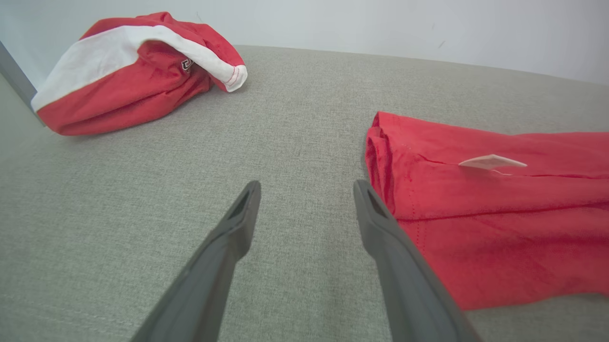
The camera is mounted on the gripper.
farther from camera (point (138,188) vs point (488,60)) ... point (488,60)
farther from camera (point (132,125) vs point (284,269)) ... point (132,125)
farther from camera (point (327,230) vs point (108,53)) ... point (108,53)
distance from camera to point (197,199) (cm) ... 18
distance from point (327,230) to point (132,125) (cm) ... 22
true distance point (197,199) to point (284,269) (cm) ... 9
